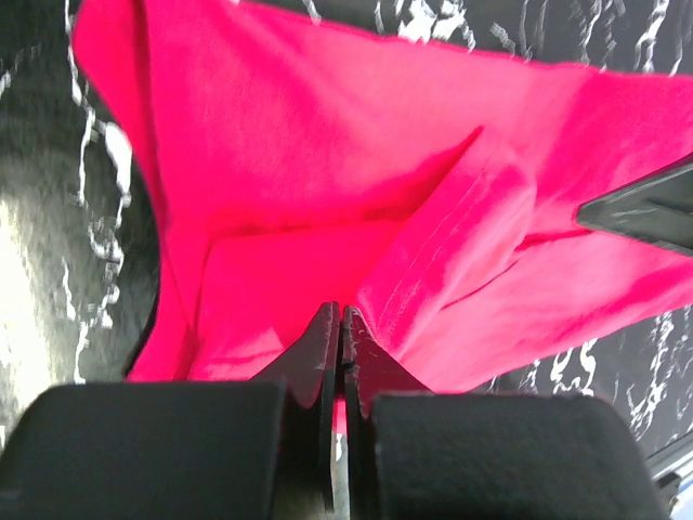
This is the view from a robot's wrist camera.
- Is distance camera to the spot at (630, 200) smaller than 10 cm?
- Nope
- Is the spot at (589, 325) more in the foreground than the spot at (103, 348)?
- Nope
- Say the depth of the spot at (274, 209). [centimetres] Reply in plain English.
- I'd estimate 19.7 cm.
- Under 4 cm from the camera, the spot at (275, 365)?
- Nope
